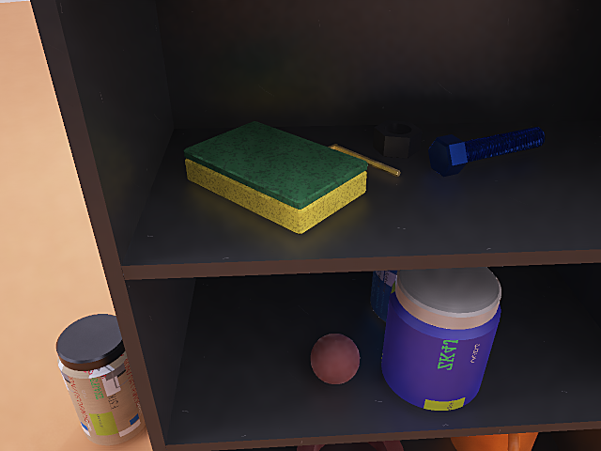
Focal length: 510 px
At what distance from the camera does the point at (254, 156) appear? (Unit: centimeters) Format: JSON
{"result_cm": 34.1}
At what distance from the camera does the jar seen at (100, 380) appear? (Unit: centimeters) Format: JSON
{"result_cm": 50.4}
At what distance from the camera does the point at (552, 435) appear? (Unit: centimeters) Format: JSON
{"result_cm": 55.8}
